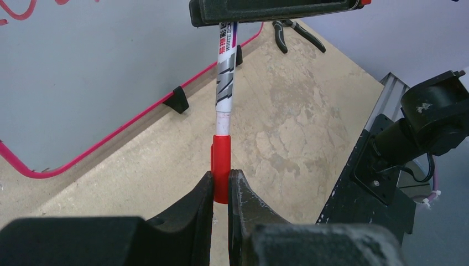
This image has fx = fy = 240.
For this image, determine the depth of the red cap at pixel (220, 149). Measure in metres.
0.138 m.
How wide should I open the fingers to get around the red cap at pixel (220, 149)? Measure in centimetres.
1.1 cm.
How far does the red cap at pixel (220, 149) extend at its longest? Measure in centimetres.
3.9 cm.
